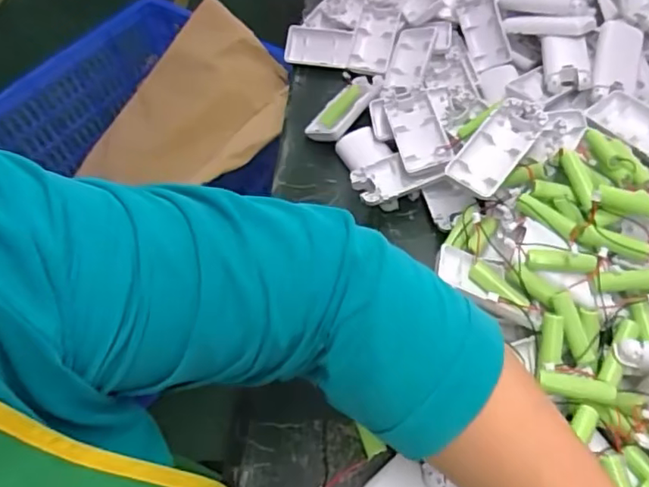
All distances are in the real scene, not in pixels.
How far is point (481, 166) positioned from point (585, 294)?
13.2 centimetres

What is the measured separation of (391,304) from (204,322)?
9.4cm

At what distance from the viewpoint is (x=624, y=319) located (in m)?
0.380

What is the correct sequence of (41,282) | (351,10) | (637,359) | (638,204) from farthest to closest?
(351,10)
(638,204)
(637,359)
(41,282)

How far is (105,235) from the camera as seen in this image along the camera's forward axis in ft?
0.826

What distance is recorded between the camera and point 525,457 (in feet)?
0.966

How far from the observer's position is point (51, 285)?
0.230m

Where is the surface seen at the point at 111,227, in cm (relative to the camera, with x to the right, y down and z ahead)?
(-8.8, -0.7, 25.4)

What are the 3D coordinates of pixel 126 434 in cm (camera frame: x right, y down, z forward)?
(-9.0, 8.7, 28.9)

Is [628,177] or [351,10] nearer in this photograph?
[628,177]

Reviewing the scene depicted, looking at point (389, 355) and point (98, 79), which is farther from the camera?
point (98, 79)

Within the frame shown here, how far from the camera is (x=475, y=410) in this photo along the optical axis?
292mm

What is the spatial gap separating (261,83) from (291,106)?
0.606 meters

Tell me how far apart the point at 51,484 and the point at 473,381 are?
0.609 ft

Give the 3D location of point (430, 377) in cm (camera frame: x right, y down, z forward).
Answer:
(5.4, 6.7, 29.3)

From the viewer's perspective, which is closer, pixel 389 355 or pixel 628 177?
pixel 389 355

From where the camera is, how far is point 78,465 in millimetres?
252

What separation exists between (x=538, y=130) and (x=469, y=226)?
0.103 meters

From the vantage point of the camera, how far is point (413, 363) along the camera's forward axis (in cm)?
29.3

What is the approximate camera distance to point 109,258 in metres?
0.249

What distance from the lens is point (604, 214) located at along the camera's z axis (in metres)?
0.402

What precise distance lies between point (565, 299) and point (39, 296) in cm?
30.9

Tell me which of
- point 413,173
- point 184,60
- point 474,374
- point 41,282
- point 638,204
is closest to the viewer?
point 41,282
